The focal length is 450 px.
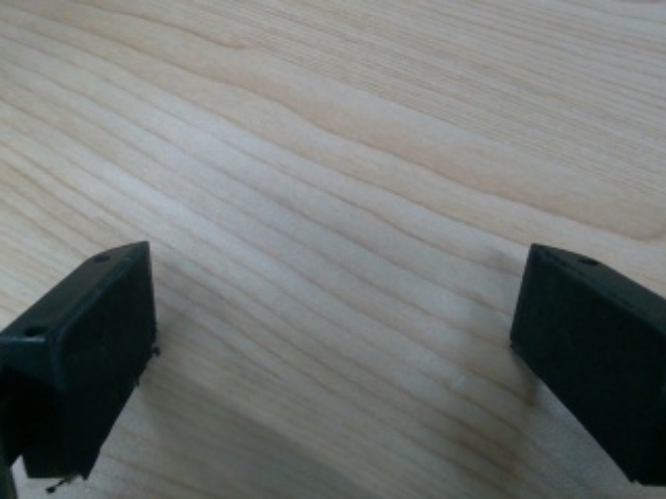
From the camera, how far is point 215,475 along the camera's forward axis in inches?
3.46

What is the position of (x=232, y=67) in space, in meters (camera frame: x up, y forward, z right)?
(0.057, 0.140, -0.032)

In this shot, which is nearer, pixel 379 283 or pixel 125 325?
pixel 125 325

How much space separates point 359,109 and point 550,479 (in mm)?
103

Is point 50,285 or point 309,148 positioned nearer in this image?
point 50,285

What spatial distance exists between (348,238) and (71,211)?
0.072m

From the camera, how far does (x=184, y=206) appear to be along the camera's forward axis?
0.377ft

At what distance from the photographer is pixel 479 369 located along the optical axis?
10.2 cm

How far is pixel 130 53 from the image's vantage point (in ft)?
0.460

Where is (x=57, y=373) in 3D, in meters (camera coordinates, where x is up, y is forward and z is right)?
(-0.017, 0.057, -0.037)

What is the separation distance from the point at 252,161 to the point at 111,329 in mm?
67

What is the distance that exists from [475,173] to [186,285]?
0.082 m

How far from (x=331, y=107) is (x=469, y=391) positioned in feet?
0.282

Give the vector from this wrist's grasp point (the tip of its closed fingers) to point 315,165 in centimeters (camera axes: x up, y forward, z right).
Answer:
(3.0, 1.2, -0.3)

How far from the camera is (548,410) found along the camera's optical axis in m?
0.100

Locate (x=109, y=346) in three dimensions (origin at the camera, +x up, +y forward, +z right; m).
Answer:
(-0.016, 0.070, -0.036)

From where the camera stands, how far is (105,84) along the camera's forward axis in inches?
5.24

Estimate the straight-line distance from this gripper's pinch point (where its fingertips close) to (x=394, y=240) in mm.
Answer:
20

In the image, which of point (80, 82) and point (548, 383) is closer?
point (548, 383)

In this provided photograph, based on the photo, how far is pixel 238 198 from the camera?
117mm

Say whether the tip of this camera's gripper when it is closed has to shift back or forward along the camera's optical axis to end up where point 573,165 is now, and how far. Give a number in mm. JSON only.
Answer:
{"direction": "forward", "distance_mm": 19}

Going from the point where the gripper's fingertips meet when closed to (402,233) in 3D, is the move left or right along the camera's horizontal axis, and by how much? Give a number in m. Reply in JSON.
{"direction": "right", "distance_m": 0.020}

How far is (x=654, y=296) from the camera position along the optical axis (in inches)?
2.86

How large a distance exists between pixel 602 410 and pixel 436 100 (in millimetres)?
96

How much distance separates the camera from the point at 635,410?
68 millimetres

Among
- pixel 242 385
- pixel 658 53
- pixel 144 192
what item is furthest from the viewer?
pixel 658 53

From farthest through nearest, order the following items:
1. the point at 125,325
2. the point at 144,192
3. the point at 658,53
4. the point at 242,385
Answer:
the point at 658,53 > the point at 144,192 > the point at 242,385 > the point at 125,325
